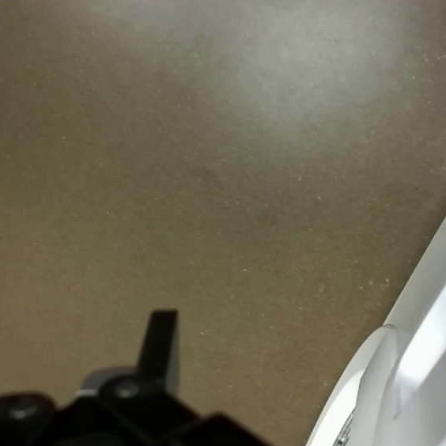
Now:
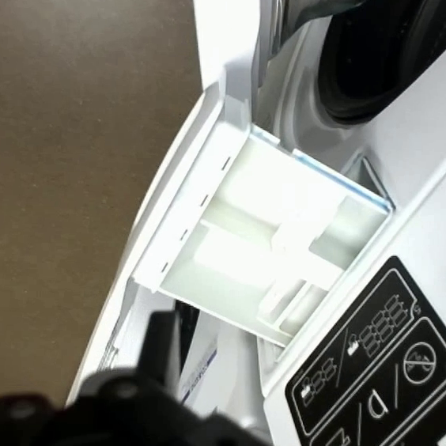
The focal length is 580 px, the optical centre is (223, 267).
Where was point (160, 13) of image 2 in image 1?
[398, 71]
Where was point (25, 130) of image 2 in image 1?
[239, 210]
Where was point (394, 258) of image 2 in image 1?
out of view
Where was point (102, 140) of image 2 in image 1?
[322, 220]
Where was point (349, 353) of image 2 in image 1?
out of view
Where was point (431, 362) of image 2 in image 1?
out of view
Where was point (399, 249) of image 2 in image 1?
out of view
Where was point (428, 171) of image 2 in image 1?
out of view
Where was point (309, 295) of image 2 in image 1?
out of view
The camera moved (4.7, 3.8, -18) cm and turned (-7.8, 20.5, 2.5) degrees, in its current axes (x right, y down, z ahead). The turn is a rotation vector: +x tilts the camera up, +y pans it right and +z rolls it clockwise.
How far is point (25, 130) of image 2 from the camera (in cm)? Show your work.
Same point in image 1: (239, 210)
Lens distortion: small
Without the rotation = (239, 210) rotated by (7.8, -20.5, -2.5) degrees = (17, 126)
Parallax in x = 17 - 25 = -8 px, too small to triangulate
Depth ≈ 116.5 cm
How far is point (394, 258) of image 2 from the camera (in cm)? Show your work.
Same point in image 1: out of view, so can't triangulate
Depth ≈ 30.1 cm
